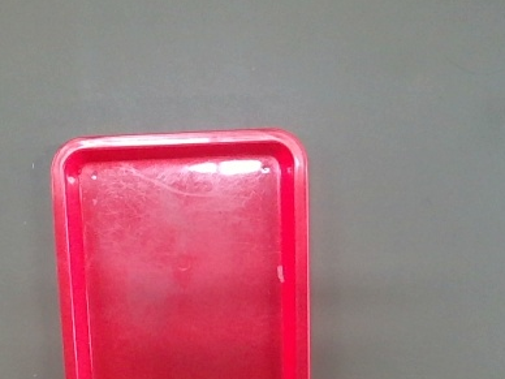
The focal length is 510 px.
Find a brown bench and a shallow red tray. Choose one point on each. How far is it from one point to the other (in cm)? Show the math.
Brown bench: pixel (449, 108), depth ≈ 53.5 cm
Shallow red tray: pixel (68, 341), depth ≈ 55.2 cm
Gap in the image plane ≈ 48.2 cm
Depth gap = 55.2 − 53.5 = 1.7 cm
Straight-line distance = √(gap in the image plane² + depth gap²) = √(48.2² + 1.7²) = 48.2 cm
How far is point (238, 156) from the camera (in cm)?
54.5
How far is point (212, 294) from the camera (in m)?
0.57
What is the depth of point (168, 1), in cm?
53.1
